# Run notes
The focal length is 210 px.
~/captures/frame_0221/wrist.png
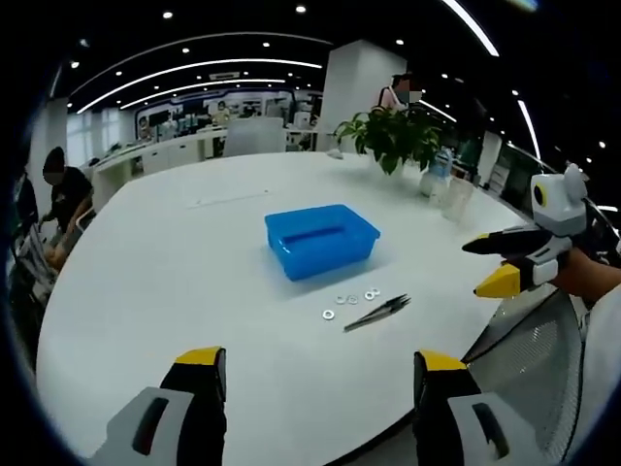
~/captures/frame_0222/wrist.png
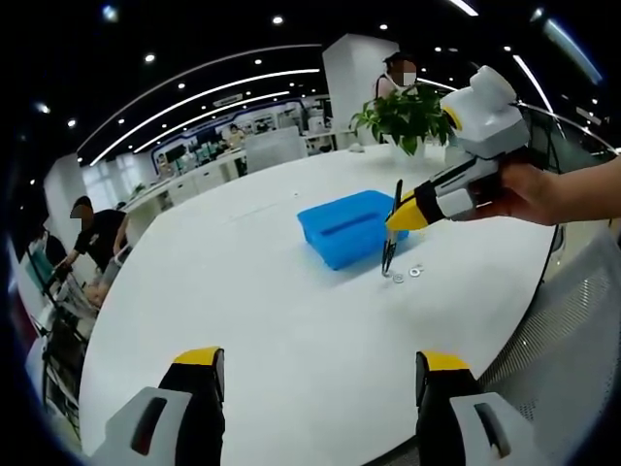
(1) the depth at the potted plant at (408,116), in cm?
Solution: 49.8 centimetres.
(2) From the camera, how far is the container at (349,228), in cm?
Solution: 38.6 centimetres.
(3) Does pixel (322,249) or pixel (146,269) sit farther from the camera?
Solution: Pixel (146,269).
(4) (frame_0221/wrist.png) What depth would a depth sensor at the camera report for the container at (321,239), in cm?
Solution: 39.9 centimetres.
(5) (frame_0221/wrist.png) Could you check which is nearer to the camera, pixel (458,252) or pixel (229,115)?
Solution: Pixel (458,252).
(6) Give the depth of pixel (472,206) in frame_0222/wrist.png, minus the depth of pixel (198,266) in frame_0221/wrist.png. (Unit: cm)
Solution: -16.4 centimetres.
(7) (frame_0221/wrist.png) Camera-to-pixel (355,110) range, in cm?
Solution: 221.8 centimetres.
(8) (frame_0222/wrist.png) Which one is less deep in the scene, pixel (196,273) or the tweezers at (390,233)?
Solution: The tweezers at (390,233).
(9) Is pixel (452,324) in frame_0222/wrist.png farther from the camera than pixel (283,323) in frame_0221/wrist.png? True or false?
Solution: False.
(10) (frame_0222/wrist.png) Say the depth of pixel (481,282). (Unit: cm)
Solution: 22.7 centimetres.
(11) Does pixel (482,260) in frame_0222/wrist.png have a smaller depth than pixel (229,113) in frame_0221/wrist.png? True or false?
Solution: True.
